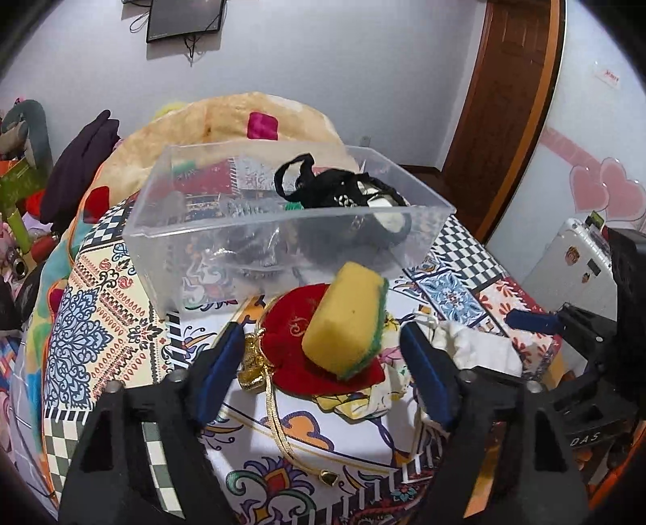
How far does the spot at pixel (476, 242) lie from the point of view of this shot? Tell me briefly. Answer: Roughly 319 millimetres.
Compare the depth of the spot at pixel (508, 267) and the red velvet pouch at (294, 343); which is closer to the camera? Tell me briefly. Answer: Looks like the red velvet pouch at (294, 343).
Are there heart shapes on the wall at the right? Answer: Yes, there are pink hearts on the wall.
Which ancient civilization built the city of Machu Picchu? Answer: The Inca civilization built Machu Picchu.
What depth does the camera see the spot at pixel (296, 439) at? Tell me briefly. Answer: Maybe 111 millimetres.
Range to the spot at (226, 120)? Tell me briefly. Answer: Maybe 517 millimetres.
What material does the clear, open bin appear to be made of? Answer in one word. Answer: Plastic
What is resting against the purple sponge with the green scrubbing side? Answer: The sponge is actually yellow, and it rests on a red pouch with gold trim.
